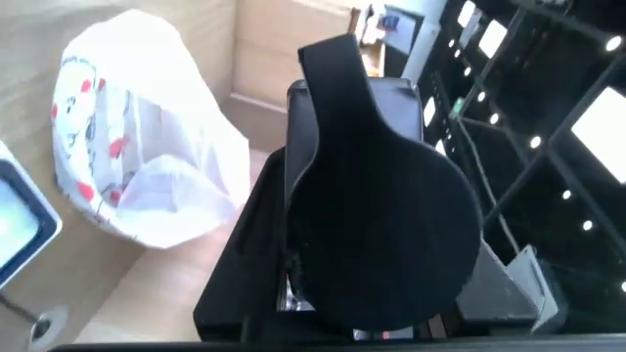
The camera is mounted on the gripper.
Q: Let me check the distance from the spot at pixel (x=173, y=336) to the bag near (x=147, y=167). Use cm.
A: 26.2
Q: Depth of the spot at pixel (x=67, y=19) from the viewer in cm?
A: 28.6
Q: How far is the bag near (x=147, y=167) from me, looking through this camera in cm?
A: 50.1
Q: Which has the larger distance to the camera, the spot at pixel (x=278, y=119) or the spot at pixel (x=178, y=253)?
A: spot at pixel (x=278, y=119)
Q: The spot at pixel (x=57, y=166) is how far from the spot at pixel (x=178, y=253) in cm?
A: 29.9
